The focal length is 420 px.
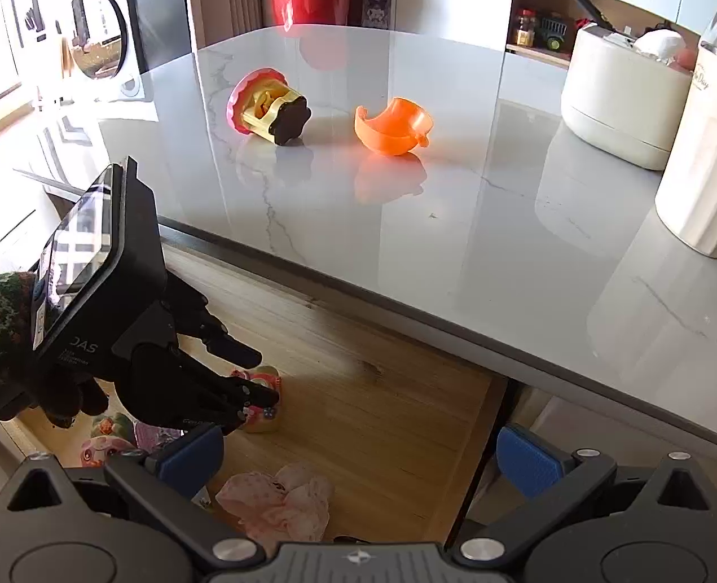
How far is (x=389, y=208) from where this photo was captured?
0.773 feet

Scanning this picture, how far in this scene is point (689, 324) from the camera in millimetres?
179

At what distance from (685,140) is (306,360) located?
1.127 ft

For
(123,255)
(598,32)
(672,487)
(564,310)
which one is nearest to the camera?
(672,487)

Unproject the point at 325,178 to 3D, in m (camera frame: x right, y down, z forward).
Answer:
(-0.021, -0.072, 0.259)

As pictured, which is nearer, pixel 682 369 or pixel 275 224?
pixel 682 369

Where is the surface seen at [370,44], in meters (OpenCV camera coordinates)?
(0.017, -0.361, 0.538)

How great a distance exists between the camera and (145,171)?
0.28 metres

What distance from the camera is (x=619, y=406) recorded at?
156mm

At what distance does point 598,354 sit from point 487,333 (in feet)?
0.18

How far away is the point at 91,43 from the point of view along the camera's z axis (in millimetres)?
1515

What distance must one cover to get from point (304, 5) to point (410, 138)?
46.68 inches

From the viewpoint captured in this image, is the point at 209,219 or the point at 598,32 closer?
the point at 209,219

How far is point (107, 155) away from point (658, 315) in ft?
1.38

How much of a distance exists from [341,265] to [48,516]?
16.8 centimetres

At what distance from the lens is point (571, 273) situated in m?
0.20

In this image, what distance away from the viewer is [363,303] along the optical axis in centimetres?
19.6

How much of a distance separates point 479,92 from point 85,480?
44.8 centimetres

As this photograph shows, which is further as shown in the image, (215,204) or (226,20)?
(226,20)

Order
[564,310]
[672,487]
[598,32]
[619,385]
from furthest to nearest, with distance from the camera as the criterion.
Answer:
[598,32] > [564,310] > [619,385] > [672,487]

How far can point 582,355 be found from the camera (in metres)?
0.17

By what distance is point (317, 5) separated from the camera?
1.11m

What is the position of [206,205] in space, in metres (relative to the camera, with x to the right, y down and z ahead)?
(-0.092, -0.054, 0.242)
